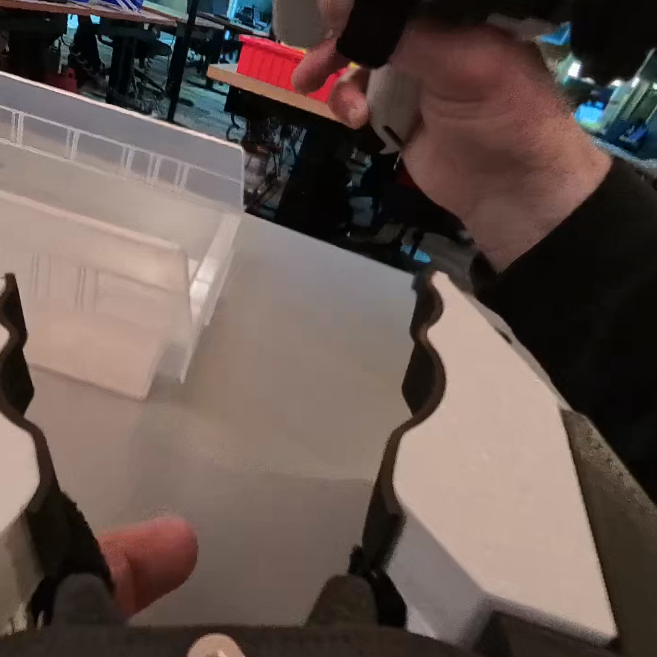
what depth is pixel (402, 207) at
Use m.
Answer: 2.252
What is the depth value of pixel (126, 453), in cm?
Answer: 23.3
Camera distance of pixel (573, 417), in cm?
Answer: 9.4
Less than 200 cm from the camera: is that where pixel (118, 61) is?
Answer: No
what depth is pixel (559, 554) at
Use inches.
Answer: 2.8
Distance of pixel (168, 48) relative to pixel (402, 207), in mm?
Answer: 3084
